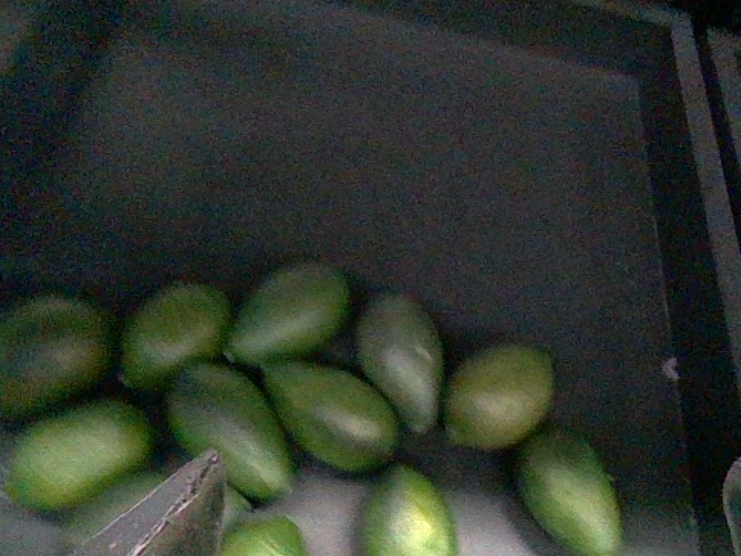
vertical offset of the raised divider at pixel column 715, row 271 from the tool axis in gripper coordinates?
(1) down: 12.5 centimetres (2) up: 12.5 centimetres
1
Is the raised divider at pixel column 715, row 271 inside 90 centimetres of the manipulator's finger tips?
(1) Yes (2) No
1
